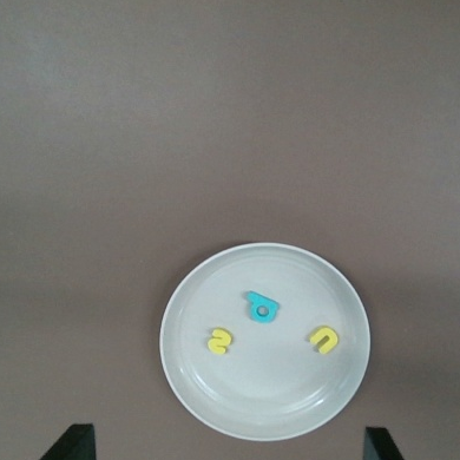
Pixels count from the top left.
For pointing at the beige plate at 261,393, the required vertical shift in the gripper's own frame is down.
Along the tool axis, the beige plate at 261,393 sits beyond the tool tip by 28.9 cm.
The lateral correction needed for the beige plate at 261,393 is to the right.
